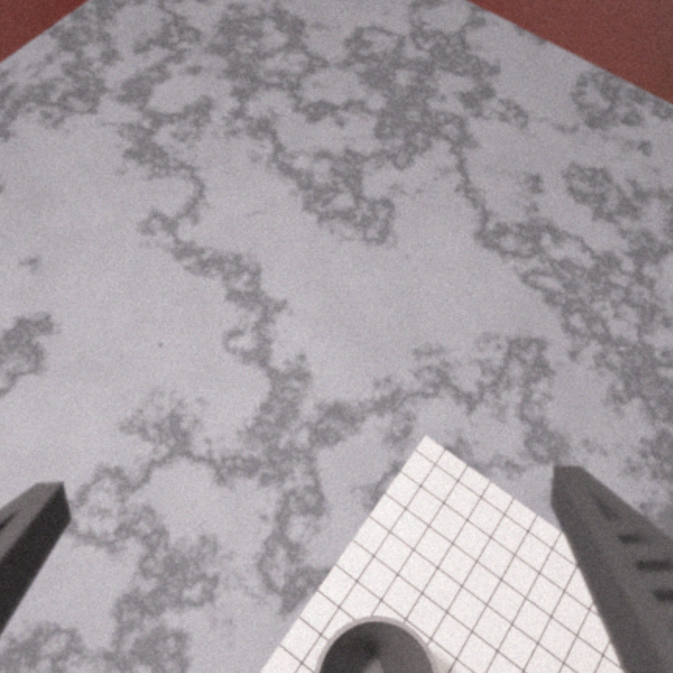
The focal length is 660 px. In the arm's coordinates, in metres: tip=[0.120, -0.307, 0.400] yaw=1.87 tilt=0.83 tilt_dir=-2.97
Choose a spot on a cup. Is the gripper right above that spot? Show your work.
Cup: at (376, 662)
Spot straight below the gripper: (279, 625)
Error right in the image: about 0.067 m
Error up in the image: about -0.025 m
Image right, in the arm's axes = (cos(yaw), sin(yaw)) = (cos(1.87), sin(1.87)) = (-0.295, 0.956)
Image up, in the arm's axes = (-sin(yaw), cos(yaw)) = (-0.956, -0.295)
Move = error right * image right + error up * image up = 0.067 * (-0.295, 0.956) + (-0.025) * (-0.956, -0.295) = (0.004, 0.071) m
Target = tip + move = (0.120, -0.307) + (0.004, 0.071) = (0.124, -0.236) m
Distance to move = sqrt(0.004^2 + 0.071^2) = 0.071 m
Lined up (within 0.02 m)? 0.071 >= 0.02, so no
